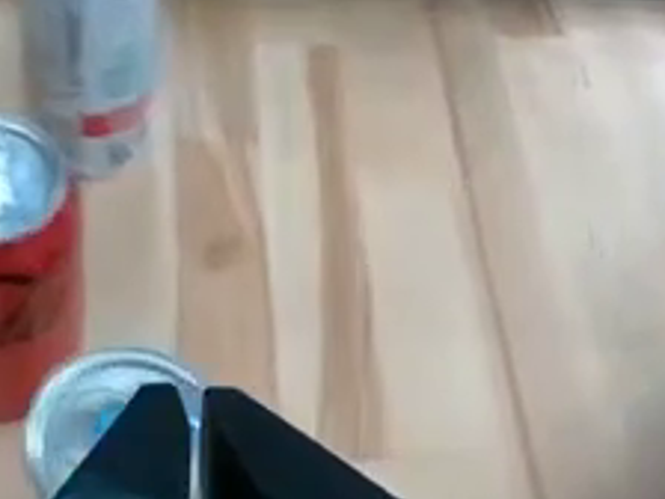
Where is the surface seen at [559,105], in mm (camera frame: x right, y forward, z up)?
(113, 538, 74)

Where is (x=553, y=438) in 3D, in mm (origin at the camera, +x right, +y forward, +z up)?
(87, 422, -77)

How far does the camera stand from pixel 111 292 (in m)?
0.418

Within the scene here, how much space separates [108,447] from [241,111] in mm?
421

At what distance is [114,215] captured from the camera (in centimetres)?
44.2

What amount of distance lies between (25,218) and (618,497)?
0.262m

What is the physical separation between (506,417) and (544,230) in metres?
0.104

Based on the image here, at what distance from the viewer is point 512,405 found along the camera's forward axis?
1.399 ft

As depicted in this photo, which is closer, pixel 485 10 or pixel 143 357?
pixel 143 357

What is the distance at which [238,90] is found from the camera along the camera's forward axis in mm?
504

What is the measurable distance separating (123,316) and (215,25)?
0.193 metres

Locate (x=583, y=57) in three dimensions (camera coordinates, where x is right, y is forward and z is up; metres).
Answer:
(0.130, 0.563, 0.103)

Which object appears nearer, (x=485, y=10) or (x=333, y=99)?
(x=333, y=99)

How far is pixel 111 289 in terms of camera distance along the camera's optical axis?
1.375 feet

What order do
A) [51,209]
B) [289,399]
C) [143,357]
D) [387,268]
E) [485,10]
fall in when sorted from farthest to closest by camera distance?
1. [485,10]
2. [387,268]
3. [289,399]
4. [51,209]
5. [143,357]

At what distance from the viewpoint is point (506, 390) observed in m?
0.431

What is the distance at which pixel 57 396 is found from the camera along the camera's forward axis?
9.56 inches

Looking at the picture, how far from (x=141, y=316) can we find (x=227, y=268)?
47 millimetres

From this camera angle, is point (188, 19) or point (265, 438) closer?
point (265, 438)

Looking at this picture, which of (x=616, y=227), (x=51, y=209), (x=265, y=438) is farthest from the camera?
(x=616, y=227)

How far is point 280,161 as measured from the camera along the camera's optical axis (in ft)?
1.576

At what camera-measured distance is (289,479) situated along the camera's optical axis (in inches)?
3.19

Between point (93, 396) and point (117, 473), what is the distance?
172 millimetres
